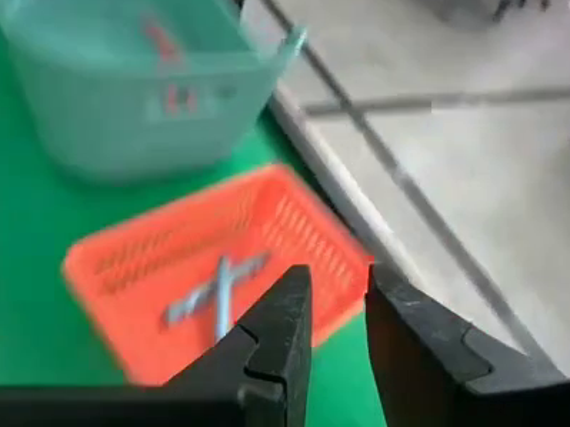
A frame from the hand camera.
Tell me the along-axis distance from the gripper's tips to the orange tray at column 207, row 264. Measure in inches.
7.5
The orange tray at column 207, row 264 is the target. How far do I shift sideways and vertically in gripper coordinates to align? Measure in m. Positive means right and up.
[-0.077, -0.091]
